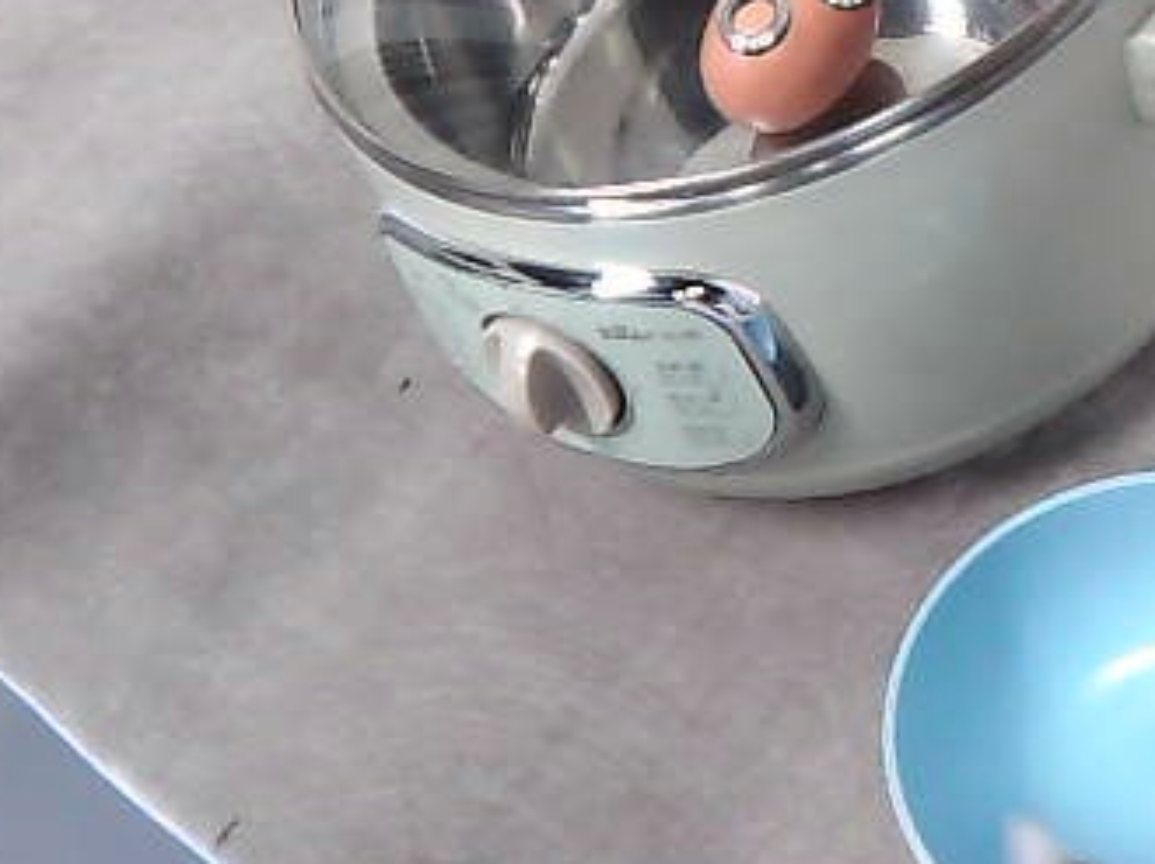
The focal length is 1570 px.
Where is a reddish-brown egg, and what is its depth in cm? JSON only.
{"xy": [782, 47], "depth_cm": 42.6}
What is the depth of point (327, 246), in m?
0.567
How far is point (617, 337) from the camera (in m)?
0.367
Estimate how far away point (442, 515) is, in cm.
49.2
